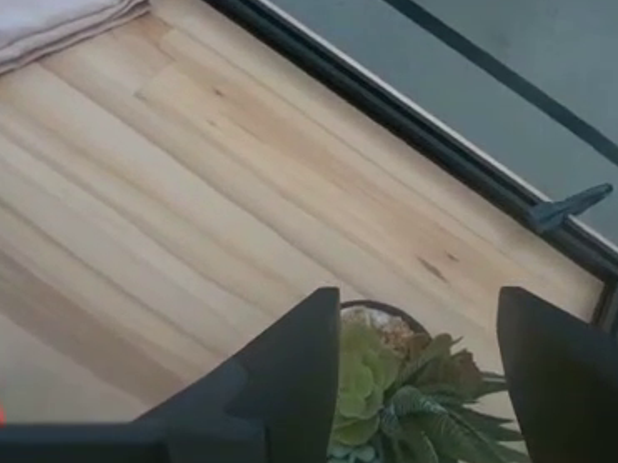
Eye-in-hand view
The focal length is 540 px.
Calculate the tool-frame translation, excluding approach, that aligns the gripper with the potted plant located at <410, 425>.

Right 0.7 centimeters; down 14.1 centimeters.

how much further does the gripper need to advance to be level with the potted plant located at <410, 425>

Approx. 12.0 centimeters.

